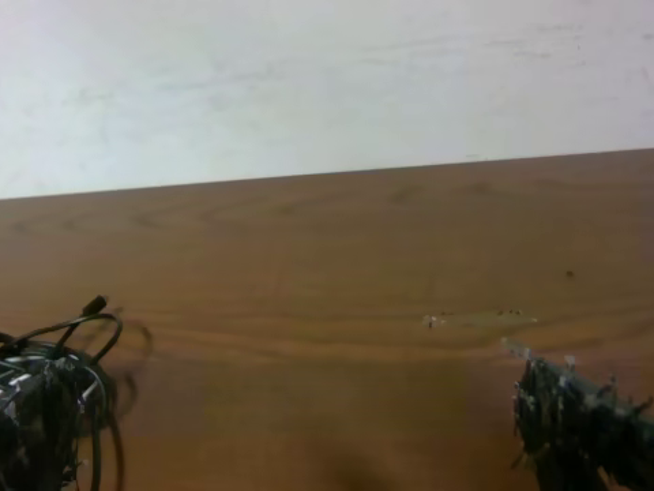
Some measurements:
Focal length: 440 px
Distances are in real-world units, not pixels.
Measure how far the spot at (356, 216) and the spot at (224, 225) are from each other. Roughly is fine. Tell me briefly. Roughly 15 centimeters.
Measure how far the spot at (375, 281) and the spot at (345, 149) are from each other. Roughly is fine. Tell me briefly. Roughly 24 centimeters.
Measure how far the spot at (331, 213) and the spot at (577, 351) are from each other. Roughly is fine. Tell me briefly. Roughly 28 centimeters.
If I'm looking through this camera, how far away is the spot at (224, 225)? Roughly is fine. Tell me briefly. It's about 51 centimeters away.
